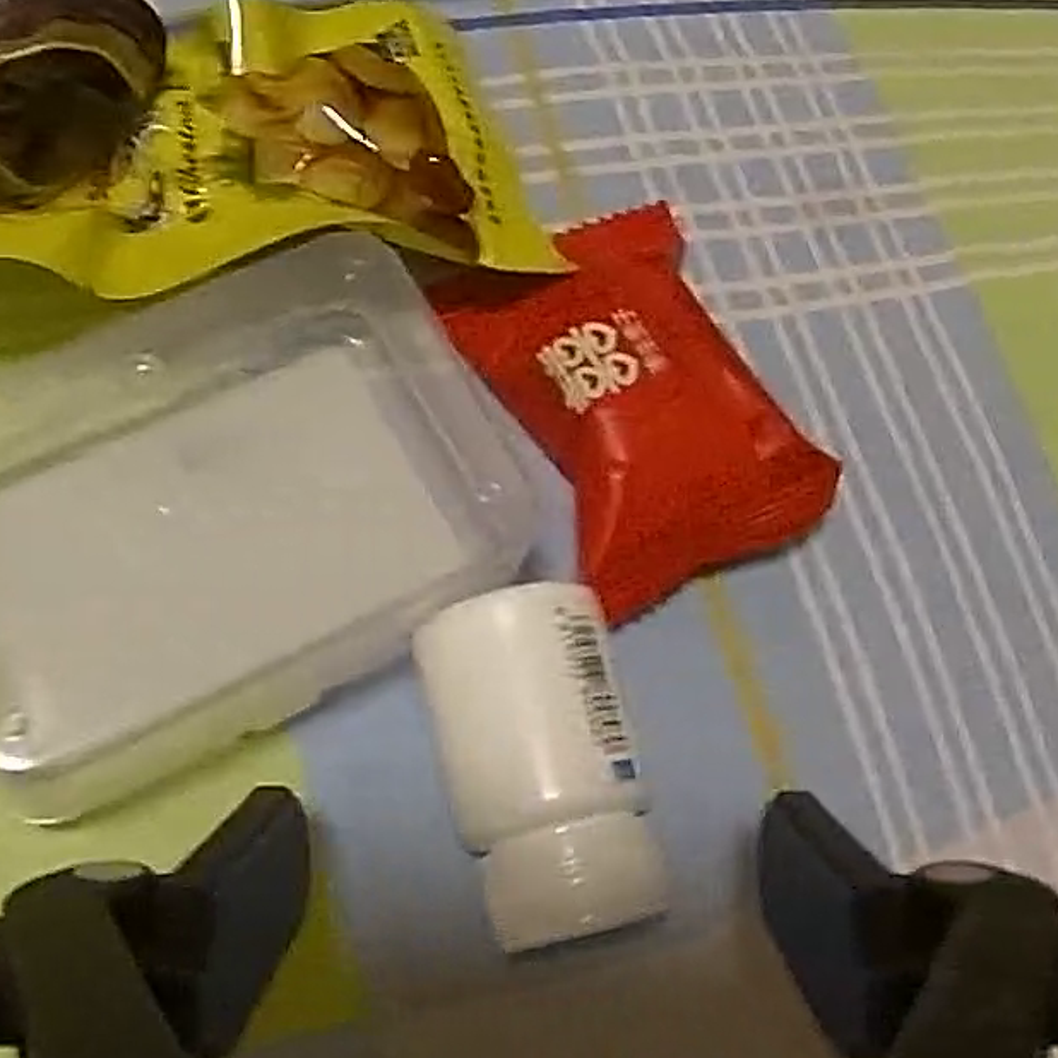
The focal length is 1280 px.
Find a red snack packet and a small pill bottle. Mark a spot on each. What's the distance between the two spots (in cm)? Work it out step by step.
Red snack packet: at (635, 415), depth ≈ 19.1 cm
Small pill bottle: at (550, 774), depth ≈ 16.5 cm
Difference across the image ≈ 5.0 cm
Depth difference = 19.1 - 16.5 = 2.6 cm
Distance = √(difference across the image² + depth difference²) = √(5.0² + 2.6²) = 5.6 cm
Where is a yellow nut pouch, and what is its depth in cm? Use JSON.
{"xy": [267, 158], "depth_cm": 20.3}
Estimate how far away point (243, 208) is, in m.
0.195
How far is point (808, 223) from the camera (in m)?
0.241
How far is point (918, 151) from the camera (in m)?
0.256
